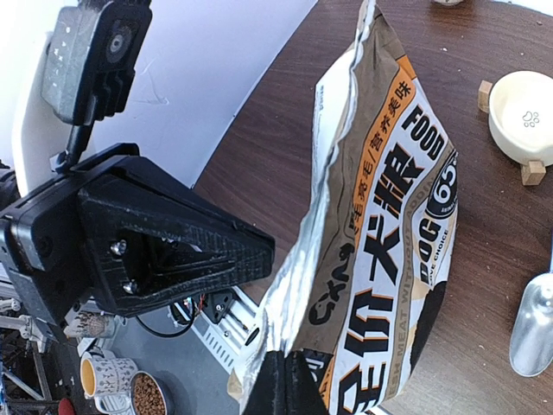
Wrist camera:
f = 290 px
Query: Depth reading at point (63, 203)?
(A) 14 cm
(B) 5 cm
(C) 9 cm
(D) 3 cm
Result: C
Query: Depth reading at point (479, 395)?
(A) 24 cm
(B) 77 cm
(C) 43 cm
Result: A
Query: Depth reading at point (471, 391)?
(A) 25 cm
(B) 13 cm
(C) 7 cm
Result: A
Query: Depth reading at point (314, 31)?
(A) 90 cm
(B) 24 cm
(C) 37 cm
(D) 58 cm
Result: D
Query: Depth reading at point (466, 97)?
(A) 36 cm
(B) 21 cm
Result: A
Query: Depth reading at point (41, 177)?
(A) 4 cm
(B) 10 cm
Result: B
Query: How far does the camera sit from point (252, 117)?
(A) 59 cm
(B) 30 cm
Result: A
